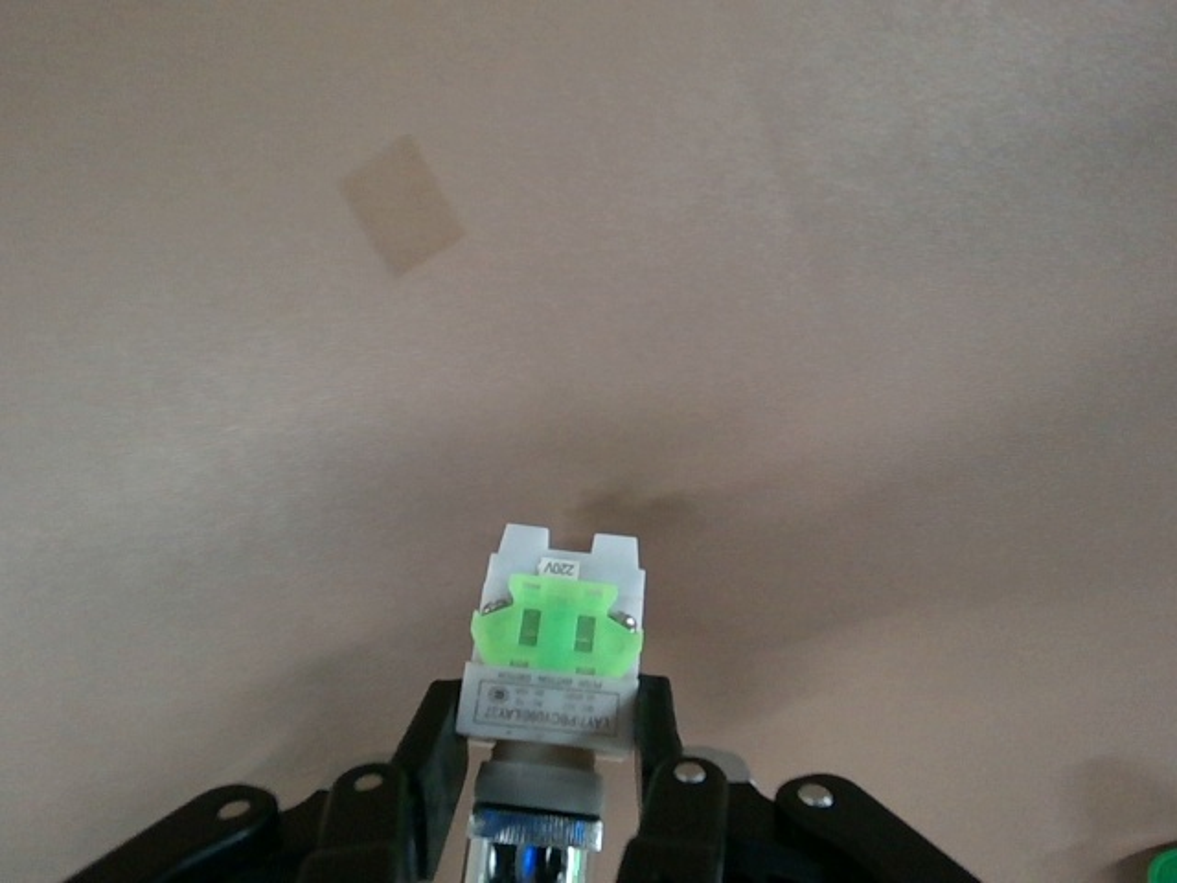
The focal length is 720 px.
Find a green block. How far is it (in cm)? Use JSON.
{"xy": [558, 626], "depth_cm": 16.0}
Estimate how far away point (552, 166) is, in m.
0.182
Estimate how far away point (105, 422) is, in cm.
20.5
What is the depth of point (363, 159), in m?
0.186
